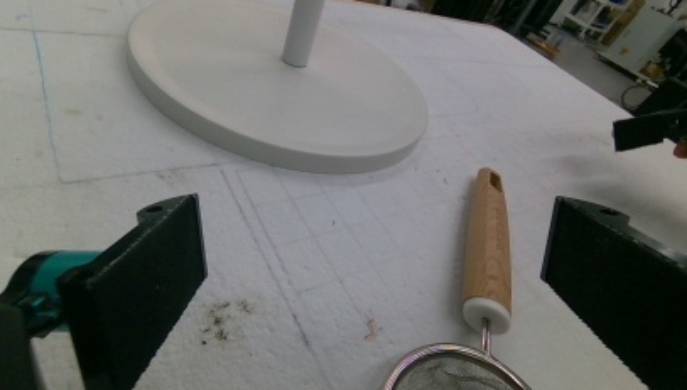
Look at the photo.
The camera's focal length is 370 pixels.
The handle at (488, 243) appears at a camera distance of 0.178 m.
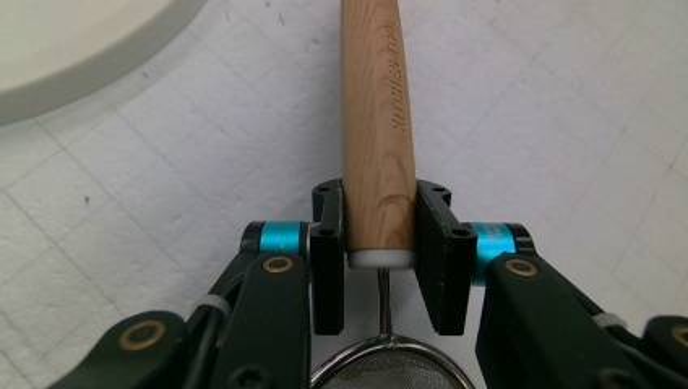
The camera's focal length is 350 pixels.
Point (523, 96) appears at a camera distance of 0.146 m.
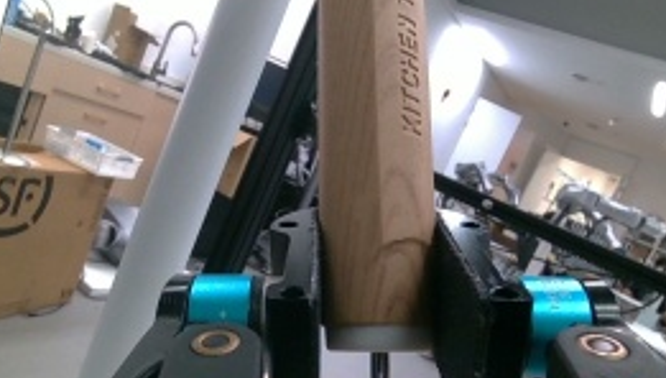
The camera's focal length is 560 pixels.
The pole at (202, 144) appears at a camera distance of 0.165 m.
